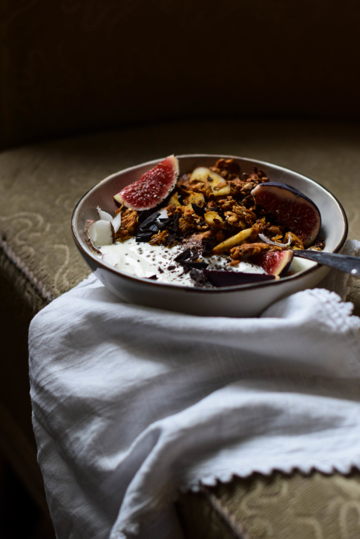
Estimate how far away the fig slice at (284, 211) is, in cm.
64.8
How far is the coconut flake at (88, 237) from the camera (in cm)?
64.1
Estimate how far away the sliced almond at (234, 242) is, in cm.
61.7
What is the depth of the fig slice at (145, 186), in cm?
67.3
